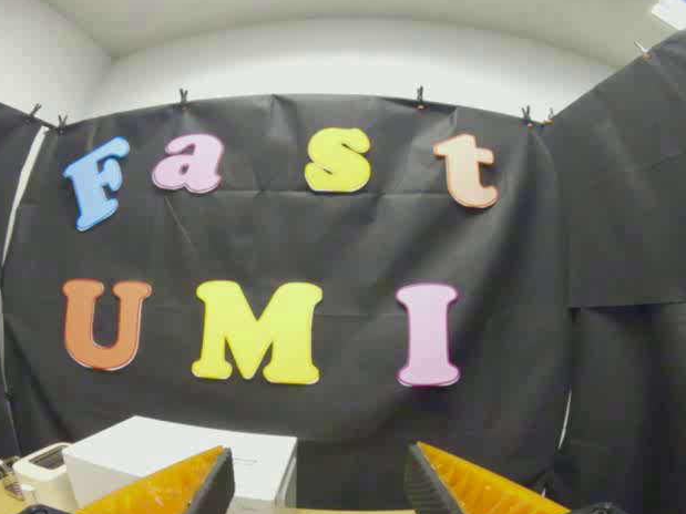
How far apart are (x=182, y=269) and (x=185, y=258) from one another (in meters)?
0.038

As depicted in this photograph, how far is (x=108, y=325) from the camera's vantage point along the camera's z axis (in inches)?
33.96

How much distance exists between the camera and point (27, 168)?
87.3cm

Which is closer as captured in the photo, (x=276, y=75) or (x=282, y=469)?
(x=282, y=469)

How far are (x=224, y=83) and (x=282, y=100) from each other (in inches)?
13.28

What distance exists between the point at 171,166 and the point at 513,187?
1.081 meters

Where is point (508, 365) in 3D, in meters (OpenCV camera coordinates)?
(0.480, 0.327, 0.893)

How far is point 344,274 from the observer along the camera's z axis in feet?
3.187

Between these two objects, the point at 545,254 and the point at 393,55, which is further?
the point at 393,55

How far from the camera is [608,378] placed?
0.726 metres

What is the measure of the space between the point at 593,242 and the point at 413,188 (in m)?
0.582

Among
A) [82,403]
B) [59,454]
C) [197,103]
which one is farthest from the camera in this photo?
[197,103]

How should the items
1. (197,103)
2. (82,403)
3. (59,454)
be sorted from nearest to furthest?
(59,454), (82,403), (197,103)

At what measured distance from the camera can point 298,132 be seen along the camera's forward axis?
3.495ft

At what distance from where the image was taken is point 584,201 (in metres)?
0.916

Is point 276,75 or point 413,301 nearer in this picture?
point 413,301

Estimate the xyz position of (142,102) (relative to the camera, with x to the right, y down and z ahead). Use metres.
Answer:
(-0.793, -0.777, 1.178)

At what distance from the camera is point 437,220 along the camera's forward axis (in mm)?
1006

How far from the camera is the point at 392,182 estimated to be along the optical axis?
103.5cm

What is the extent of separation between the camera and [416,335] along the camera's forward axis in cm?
91.1

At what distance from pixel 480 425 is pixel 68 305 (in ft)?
4.288

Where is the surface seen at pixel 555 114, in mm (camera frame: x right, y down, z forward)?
(785, -631, 1035)

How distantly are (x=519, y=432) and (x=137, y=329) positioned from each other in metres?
1.182
